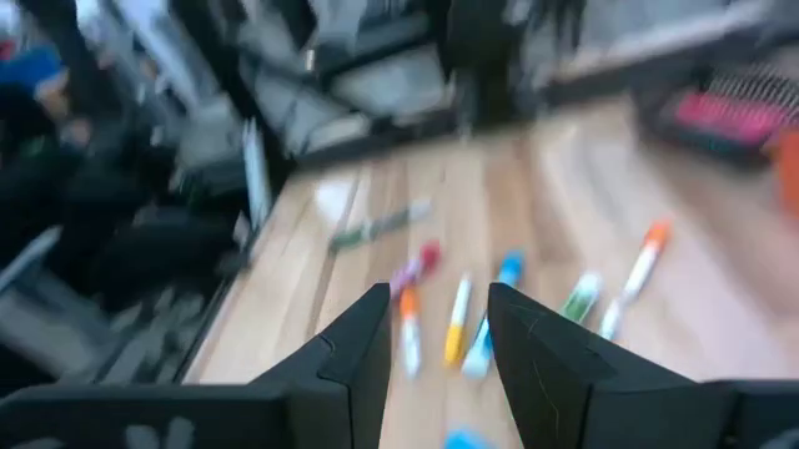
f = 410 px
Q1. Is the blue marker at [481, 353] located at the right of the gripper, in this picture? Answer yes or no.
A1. yes

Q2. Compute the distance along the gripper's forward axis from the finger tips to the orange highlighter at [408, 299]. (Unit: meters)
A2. about 0.23 meters

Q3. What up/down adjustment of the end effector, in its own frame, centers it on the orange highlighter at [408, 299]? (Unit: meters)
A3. down by 0.14 meters

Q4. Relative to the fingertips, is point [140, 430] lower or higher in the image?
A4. lower

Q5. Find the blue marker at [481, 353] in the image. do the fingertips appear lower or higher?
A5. higher

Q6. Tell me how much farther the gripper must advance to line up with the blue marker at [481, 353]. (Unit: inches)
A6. about 6 inches

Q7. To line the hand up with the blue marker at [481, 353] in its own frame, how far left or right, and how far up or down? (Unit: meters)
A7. right by 0.05 meters, down by 0.14 meters

